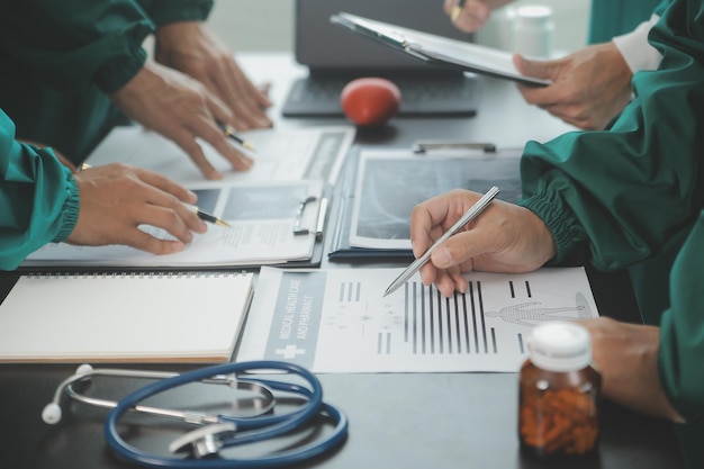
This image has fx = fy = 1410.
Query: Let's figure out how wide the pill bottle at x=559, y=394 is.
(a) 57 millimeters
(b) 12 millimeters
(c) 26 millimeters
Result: a
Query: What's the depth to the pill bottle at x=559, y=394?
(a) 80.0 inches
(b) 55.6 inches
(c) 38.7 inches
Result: c
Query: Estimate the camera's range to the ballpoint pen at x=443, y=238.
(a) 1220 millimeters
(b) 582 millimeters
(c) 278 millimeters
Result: a
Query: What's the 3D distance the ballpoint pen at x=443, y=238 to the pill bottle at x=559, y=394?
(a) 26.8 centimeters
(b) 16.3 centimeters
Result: a
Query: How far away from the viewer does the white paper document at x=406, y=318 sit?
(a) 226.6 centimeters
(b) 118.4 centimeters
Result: b
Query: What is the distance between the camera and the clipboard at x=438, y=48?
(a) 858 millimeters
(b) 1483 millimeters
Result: b
